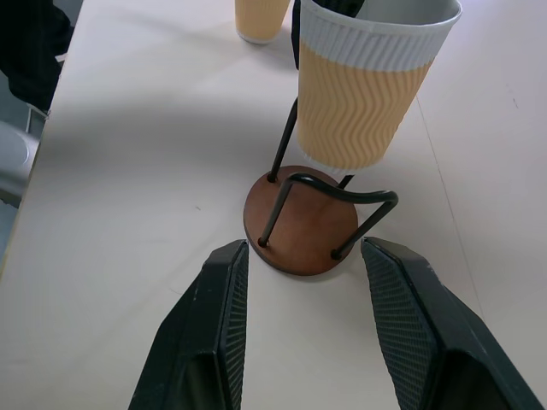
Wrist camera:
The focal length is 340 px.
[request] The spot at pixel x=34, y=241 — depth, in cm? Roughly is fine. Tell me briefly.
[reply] The camera sees the spot at pixel x=34, y=241 at a depth of 26 cm.
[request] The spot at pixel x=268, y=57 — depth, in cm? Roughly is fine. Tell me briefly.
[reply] The camera sees the spot at pixel x=268, y=57 at a depth of 39 cm.
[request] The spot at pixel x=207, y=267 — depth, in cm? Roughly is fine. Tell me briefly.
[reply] The camera sees the spot at pixel x=207, y=267 at a depth of 8 cm.
